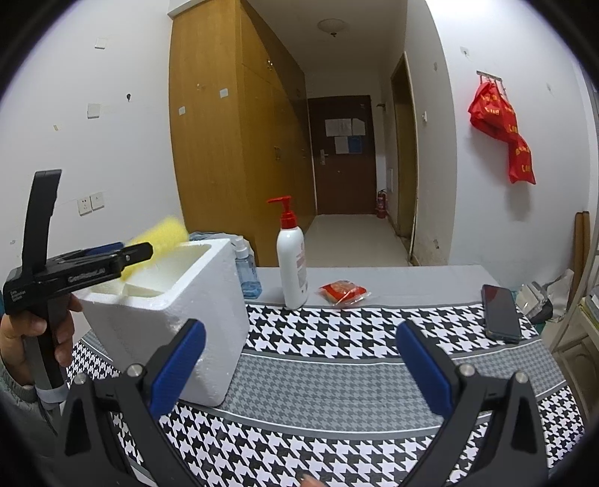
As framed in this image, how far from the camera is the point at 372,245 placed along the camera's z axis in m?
2.601

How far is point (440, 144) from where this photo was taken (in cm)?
114.2

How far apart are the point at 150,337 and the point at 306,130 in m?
3.632

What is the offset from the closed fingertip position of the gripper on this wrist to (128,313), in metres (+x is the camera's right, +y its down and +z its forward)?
(-0.167, 0.020, 0.041)

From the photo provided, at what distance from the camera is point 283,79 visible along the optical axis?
1.968m

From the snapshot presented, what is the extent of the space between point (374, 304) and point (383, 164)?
3.591m

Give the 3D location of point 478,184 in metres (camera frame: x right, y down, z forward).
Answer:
(1.008, -0.399, 0.963)

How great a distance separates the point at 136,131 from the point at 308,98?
3049 millimetres

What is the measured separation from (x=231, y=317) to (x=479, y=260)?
1.484m

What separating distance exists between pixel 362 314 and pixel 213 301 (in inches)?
9.80

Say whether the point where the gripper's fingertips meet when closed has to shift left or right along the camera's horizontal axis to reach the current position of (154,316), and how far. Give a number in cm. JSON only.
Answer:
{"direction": "left", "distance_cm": 12.8}

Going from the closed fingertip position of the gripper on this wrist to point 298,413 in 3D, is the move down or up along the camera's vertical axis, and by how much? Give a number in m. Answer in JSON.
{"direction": "down", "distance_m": 0.148}

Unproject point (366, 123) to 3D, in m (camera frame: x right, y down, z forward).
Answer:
(1.075, -2.125, 3.161)

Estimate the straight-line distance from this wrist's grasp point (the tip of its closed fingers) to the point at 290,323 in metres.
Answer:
0.262

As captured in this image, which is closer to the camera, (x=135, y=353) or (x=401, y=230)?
(x=135, y=353)

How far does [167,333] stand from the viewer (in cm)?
17.4

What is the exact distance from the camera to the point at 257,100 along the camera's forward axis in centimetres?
142.9

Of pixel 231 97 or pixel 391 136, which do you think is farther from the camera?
pixel 391 136

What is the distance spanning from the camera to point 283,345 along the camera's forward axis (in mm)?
331

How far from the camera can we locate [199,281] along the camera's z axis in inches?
8.67

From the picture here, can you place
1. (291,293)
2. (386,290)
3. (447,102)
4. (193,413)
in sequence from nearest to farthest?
(193,413) < (291,293) < (386,290) < (447,102)

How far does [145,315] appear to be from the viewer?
0.168 metres

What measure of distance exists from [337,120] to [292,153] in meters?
1.442

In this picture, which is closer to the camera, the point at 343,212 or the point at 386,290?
the point at 386,290

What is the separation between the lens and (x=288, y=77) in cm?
215.2

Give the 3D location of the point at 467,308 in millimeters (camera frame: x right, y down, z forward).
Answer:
(313, 99, 339)

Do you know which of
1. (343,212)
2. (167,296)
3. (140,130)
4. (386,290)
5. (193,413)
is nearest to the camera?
(167,296)
